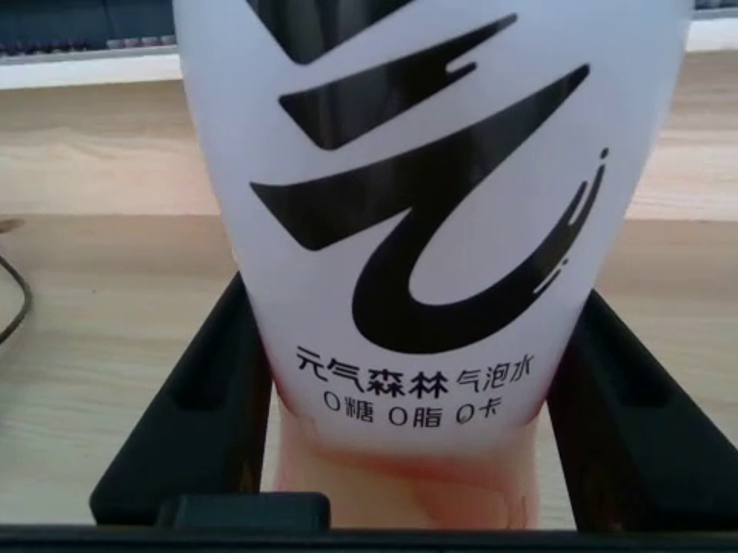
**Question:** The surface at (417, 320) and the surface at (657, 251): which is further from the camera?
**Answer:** surface at (657, 251)

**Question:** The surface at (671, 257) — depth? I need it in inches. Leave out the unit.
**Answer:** 15.3

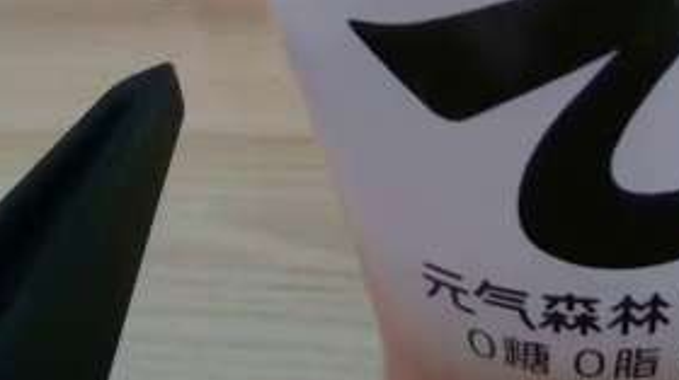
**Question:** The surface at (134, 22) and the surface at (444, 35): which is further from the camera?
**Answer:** surface at (134, 22)

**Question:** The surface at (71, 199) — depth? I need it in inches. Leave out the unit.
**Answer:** 3.7

